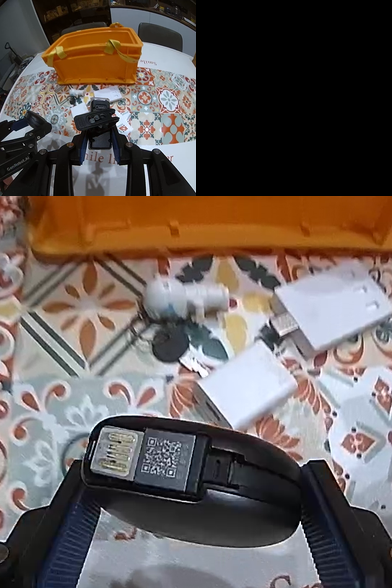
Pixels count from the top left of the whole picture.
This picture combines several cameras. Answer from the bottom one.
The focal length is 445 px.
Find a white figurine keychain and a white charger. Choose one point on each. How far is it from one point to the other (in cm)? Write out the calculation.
White figurine keychain: at (186, 300), depth ~ 26.0 cm
White charger: at (248, 384), depth ~ 23.7 cm
Difference across the image ~ 5.8 cm
Depth difference = 26.0 - 23.7 = 2.3 cm
Distance = sqrt(difference across the image**2 + depth difference**2) = sqrt(5.8**2 + 2.3**2) = 6.2 cm
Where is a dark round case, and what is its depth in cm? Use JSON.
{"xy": [197, 492], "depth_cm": 9.4}
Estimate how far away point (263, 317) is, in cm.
28.5
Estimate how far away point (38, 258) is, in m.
0.291
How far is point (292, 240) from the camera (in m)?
0.299
